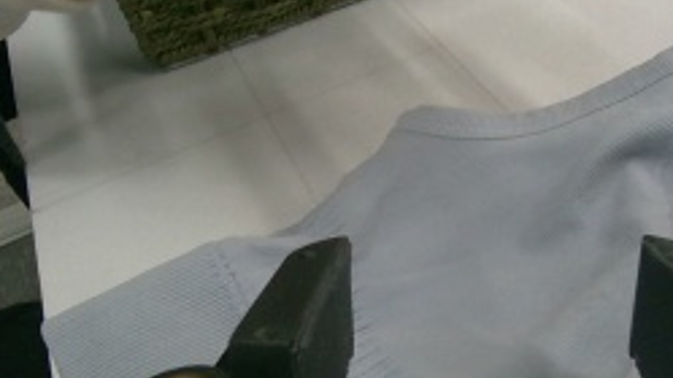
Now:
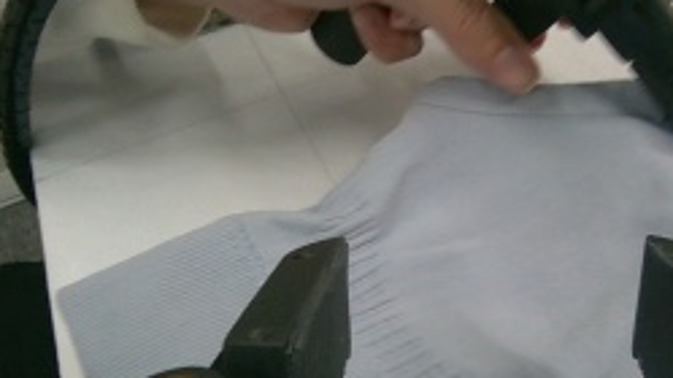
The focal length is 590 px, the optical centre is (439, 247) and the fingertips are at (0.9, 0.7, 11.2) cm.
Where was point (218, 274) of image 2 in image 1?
[200, 302]
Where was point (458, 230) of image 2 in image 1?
[430, 248]
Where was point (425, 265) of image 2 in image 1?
[398, 284]
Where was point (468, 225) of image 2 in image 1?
[440, 243]
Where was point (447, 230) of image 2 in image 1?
[419, 249]
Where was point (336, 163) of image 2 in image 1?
[317, 185]
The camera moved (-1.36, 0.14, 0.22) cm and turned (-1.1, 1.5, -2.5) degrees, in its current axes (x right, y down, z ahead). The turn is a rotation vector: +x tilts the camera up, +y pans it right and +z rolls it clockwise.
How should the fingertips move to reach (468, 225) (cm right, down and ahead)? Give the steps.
Match in image 1: (440, 243)
Lens distortion: small
Corrected for the turn = (440, 243) rotated by (1.1, -1.5, 2.5) degrees = (425, 231)
Parallax in x = 425 - 468 = -43 px
Pixels from centre = 425 - 439 = -14 px
Depth = (focal length * move right - pixels from centre * move ahead) / parallax = (590 * (-1.36) - (-14) * 0.22) / (-43) = (-802.4 - (-3.08)) / (-43) = -799.32 / (-43) = 18.6 cm
Right of the camera = (x - centre x) * depth / focal length = (468 - 439) * 18.6 / 590 = 0.9 cm
Down from the camera = (y - centre y) * depth / focal length = (225 - 247) * 18.6 / 590 = -0.7 cm
Offset = (right, down, depth) - fingertips = (0.9, -0.7, 18.6) - (0.9, 0.7, 11.2) = (0.0, -1.4, 7.4) cm
Would closing now pinch that exact spot? no
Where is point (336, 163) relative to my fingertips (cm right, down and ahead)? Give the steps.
Match in image 1: (317, 185)
Lens distortion: small
Corrected for the turn = (317, 185) rotated by (1.1, -1.5, 2.5) degrees = (304, 167)
Parallax in x = 304 - 336 = -32 px
Pixels from centre = 304 - 439 = -135 px
Depth = (focal length * move right - pixels from centre * move ahead) / parallax = (590 * (-1.36) - (-135) * 0.22) / (-32) = (-802.4 - (-29.7)) / (-32) = -772.7 / (-32) = 24.1 cm
Right of the camera = (x - centre x) * depth / focal length = (336 - 439) * 24.1 / 590 = -4.2 cm
Down from the camera = (y - centre y) * depth / focal length = (163 - 247) * 24.1 / 590 = -3.4 cm
Offset = (right, down, depth) - fingertips = (-4.2, -3.4, 24.1) - (0.9, 0.7, 11.2) = (-5.1, -4.1, 12.9) cm
Would closing now pinch that exact spot? no
